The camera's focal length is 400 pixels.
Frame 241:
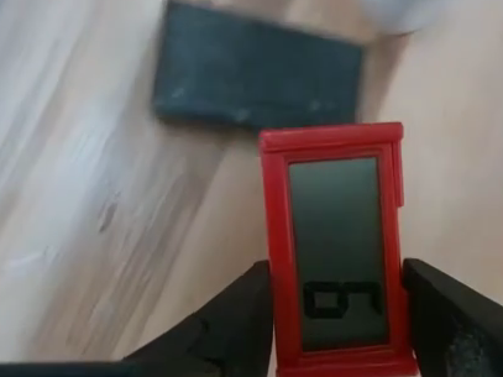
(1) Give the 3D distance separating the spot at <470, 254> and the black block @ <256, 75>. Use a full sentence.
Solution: A string stretched from the spot at <470, 254> to the black block @ <256, 75> would measure 101 mm.
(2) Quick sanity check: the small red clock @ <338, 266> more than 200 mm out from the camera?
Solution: no
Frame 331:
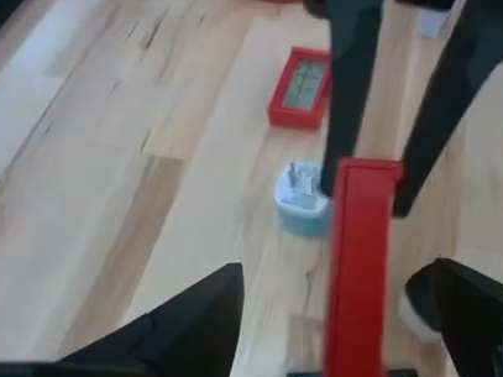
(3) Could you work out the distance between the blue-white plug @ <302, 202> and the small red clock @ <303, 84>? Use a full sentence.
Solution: As the crow flies, the blue-white plug @ <302, 202> to the small red clock @ <303, 84> is 108 mm.
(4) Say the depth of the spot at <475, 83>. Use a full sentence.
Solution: In this image, the depth of the spot at <475, 83> is roughly 99 mm.
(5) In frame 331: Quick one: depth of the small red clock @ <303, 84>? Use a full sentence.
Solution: Looking through the camera, the small red clock @ <303, 84> is about 281 mm away.
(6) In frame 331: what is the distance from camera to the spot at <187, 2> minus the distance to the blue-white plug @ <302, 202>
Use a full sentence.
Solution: Seen from the camera, the spot at <187, 2> lies further off than the blue-white plug @ <302, 202> by about 161 mm.
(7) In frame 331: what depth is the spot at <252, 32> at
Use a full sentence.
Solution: The distance between the lens and the spot at <252, 32> is 335 mm.
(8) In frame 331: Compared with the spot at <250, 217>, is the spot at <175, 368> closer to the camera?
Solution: yes
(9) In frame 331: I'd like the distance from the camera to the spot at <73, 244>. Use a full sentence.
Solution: Along the camera's viewing axis, the spot at <73, 244> is 264 mm out.
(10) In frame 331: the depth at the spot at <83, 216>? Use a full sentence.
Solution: The distance between the lens and the spot at <83, 216> is 274 mm.
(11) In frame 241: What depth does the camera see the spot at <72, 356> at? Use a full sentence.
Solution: The distance from the camera to the spot at <72, 356> is 124 mm.
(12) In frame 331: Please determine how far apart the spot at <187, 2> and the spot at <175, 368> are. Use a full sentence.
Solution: distance from the spot at <187, 2> to the spot at <175, 368> is roughly 365 mm
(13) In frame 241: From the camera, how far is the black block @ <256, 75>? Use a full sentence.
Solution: Along the camera's viewing axis, the black block @ <256, 75> is 122 mm out.
